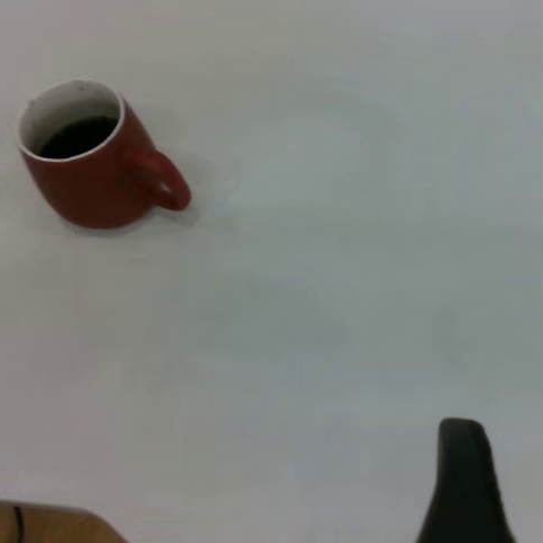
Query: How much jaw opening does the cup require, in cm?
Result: The cup measures 9.6 centimetres across.
